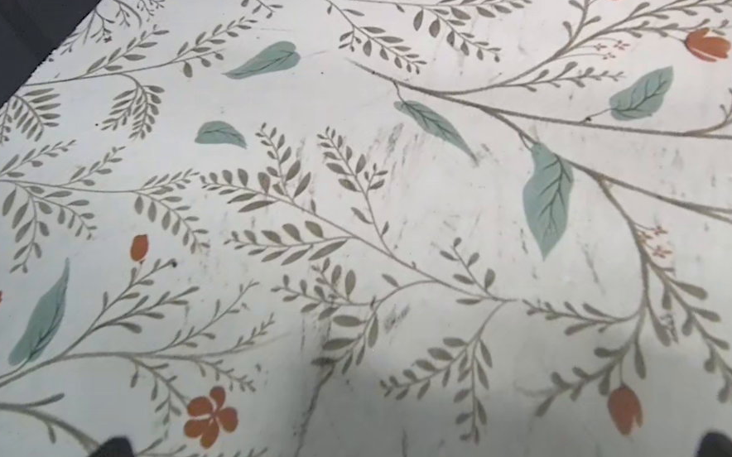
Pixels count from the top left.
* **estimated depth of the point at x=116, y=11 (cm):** 27.7
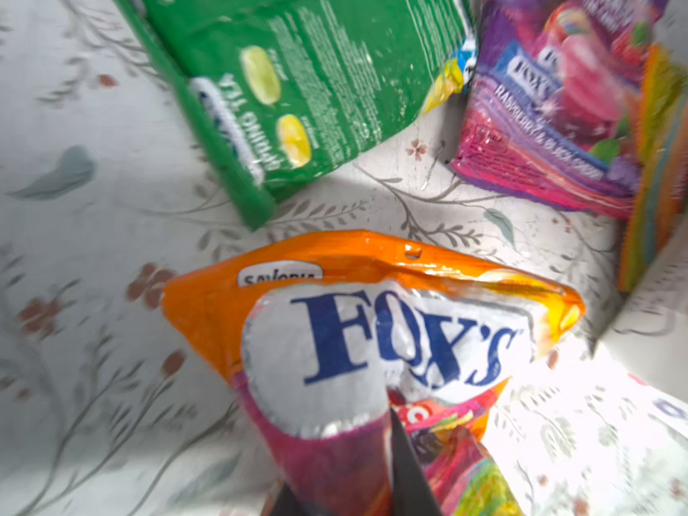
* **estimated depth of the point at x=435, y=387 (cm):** 8.7
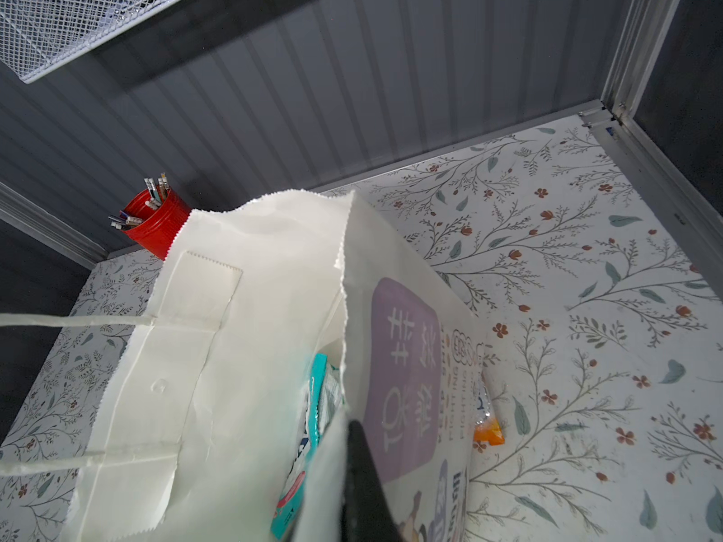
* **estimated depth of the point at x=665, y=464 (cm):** 28.6
